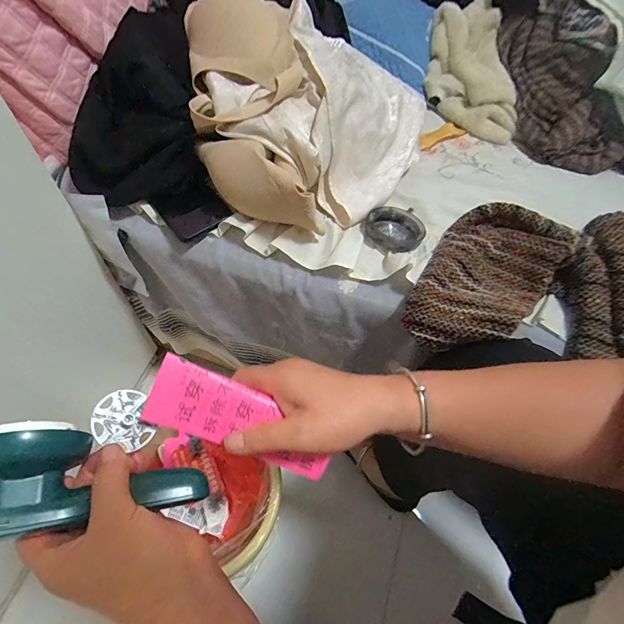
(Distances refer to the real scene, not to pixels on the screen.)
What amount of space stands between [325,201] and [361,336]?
183mm

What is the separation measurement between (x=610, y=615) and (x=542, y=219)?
397 millimetres

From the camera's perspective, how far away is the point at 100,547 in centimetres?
20.2

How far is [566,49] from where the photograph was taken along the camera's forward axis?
79.2cm

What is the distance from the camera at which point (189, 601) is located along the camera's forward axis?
0.662 feet

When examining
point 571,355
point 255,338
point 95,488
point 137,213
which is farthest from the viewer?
point 255,338

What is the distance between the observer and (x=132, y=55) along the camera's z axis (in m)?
0.49

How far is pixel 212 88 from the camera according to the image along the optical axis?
0.48m

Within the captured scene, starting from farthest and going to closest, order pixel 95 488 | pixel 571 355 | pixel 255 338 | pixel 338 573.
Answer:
pixel 338 573 → pixel 255 338 → pixel 571 355 → pixel 95 488

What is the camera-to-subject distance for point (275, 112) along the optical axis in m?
0.44

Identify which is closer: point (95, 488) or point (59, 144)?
point (95, 488)

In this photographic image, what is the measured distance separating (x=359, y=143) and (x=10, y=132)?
390 mm

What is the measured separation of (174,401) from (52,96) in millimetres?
444

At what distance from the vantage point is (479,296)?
16.95 inches

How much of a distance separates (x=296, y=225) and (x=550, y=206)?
1.715 feet

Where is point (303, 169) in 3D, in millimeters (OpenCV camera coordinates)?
(-11, -169, 459)

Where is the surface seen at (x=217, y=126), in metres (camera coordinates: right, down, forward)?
(-0.114, -0.219, 0.455)

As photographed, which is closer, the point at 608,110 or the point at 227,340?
the point at 227,340

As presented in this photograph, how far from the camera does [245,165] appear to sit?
430mm

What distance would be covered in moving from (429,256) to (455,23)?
1.909 feet

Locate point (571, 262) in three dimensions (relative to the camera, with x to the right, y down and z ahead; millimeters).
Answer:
(304, -56, 462)

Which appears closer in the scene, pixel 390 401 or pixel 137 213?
pixel 390 401

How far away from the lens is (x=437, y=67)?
738 mm
